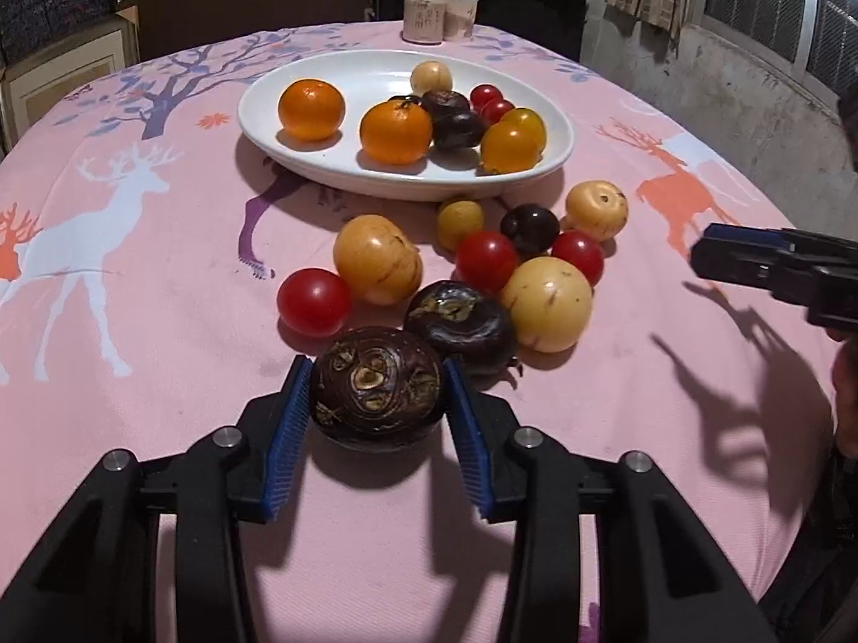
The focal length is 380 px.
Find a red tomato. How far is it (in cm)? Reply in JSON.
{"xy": [314, 300], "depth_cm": 14.7}
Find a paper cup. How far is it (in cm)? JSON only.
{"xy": [460, 16], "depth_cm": 51.7}
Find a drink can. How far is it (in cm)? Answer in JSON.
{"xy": [424, 16], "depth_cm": 49.4}
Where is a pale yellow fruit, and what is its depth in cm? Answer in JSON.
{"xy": [546, 304], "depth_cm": 13.9}
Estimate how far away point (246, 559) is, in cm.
9.5
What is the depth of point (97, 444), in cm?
11.2
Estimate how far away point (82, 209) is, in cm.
21.7
